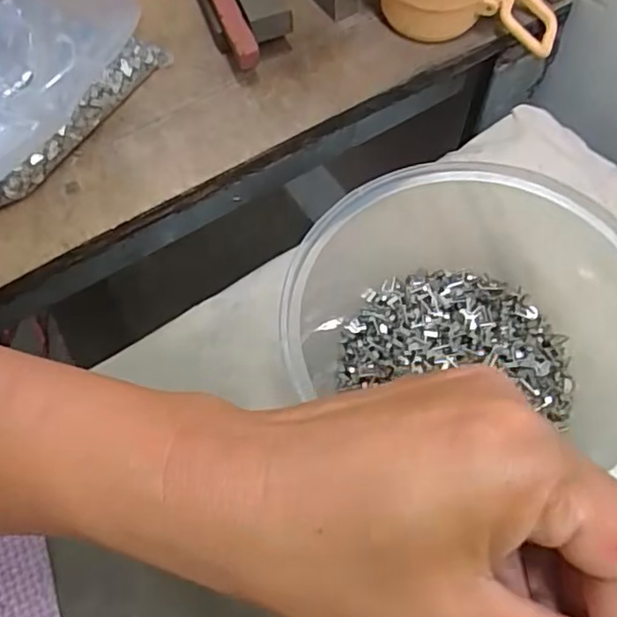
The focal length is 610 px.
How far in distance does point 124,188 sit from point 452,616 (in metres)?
0.250

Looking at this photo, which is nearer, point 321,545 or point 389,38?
point 321,545

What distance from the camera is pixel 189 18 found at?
0.363m

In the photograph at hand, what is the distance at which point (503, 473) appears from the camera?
0.125 meters

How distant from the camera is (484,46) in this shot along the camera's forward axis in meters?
0.346

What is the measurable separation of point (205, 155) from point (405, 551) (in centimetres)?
24.0

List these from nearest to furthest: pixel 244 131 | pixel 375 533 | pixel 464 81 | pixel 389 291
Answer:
1. pixel 375 533
2. pixel 389 291
3. pixel 244 131
4. pixel 464 81

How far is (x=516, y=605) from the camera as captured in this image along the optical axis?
14.2 centimetres

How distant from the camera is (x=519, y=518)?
0.127 metres

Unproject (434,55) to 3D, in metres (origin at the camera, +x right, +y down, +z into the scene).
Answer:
(0.072, -0.144, 0.343)

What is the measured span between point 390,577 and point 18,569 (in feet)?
0.647

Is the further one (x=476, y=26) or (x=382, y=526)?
(x=476, y=26)

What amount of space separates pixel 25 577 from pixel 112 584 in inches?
1.50

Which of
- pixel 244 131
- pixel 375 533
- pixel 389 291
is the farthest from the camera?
pixel 244 131

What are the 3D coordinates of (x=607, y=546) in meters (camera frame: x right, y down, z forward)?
(0.062, 0.049, 0.130)

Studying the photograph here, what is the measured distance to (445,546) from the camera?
0.427ft

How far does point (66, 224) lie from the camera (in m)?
0.303

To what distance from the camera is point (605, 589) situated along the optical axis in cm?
13.9

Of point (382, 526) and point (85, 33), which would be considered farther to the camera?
point (85, 33)

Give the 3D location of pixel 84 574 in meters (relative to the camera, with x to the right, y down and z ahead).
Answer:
(-0.092, 0.108, 0.257)

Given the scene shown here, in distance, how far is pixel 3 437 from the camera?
0.159 meters

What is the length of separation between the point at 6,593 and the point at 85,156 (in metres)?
0.207

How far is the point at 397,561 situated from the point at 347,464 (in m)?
0.022
